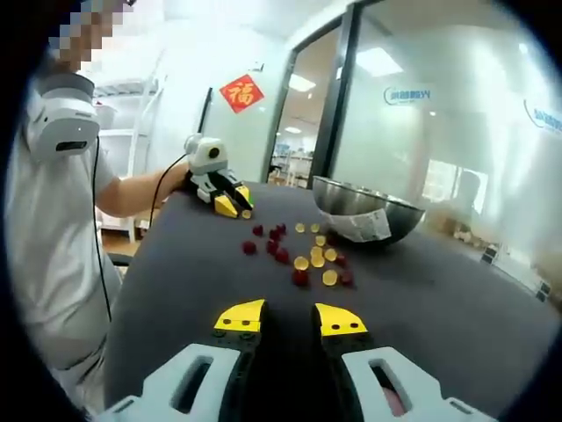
how far between the spot at column 369, row 224 and the spot at column 194, row 194
Options: 7in | 2in | 14in | 3in
14in
Say whether the spot at column 369, row 224 sits closer to the lens than the spot at column 194, row 194 does.
Options: No | Yes
Yes
camera to the spot at column 237, row 319 distance pls
Options: 2in | 3in | 6in | 12in
3in
From this vantage point, how far off is the spot at column 417, row 92?
Options: 2in | 9in | 4in | 19in
19in
